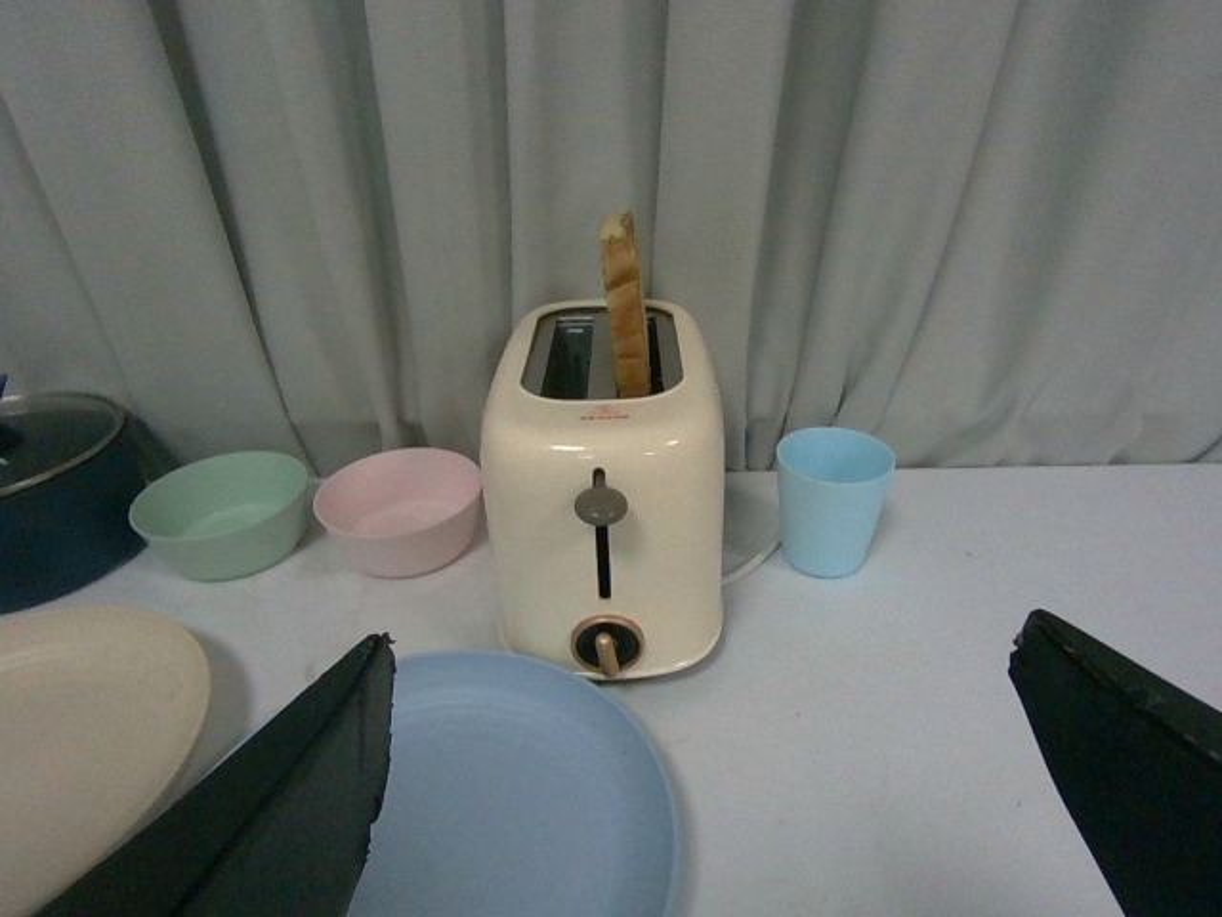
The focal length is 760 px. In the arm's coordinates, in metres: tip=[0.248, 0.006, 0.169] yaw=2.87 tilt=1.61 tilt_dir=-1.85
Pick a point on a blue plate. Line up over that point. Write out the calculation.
Blue plate: pixel (527, 803)
Spot straight below the gripper: below the picture
Offset right in the picture ~ -0.056 m
Offset up in the picture ~ 0.174 m
Picture right, in the arm's axes = (cos(yaw), sin(yaw)) = (cos(2.87), sin(2.87)) = (-0.963, 0.268)
Picture up, in the arm's axes = (-sin(yaw), cos(yaw)) = (-0.268, -0.963)
Move = offset right * picture right + offset up * picture up = -0.056 * (-0.963, 0.268) + 0.174 * (-0.268, -0.963) = (0.007, -0.183) m
New position = tip + move = (0.248, 0.006) + (0.007, -0.183) = (0.255, -0.177) m
Length of the move = sqrt(0.007**2 + (-0.183)**2) = 0.183 m
Already lined up (within 0.02 m)? 0.183 >= 0.02, so no
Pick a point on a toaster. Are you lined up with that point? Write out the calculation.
Toaster: pixel (604, 486)
Spot straight below the gripper: below the picture
Offset right in the picture ~ -0.015 m
Offset up in the picture ~ 0.240 m
Picture right, in the arm's axes = (cos(yaw), sin(yaw)) = (cos(2.87), sin(2.87)) = (-0.963, 0.268)
Picture up, in the arm's axes = (-sin(yaw), cos(yaw)) = (-0.268, -0.963)
Move = offset right * picture right + offset up * picture up = -0.015 * (-0.963, 0.268) + 0.240 * (-0.268, -0.963) = (-0.050, -0.235) m
New position = tip + move = (0.248, 0.006) + (-0.050, -0.235) = (0.198, -0.229) m
Length of the move = sqrt((-0.050)**2 + (-0.235)**2) = 0.240 m
Lined up (within 0.02 m)? 0.240 >= 0.02, so no
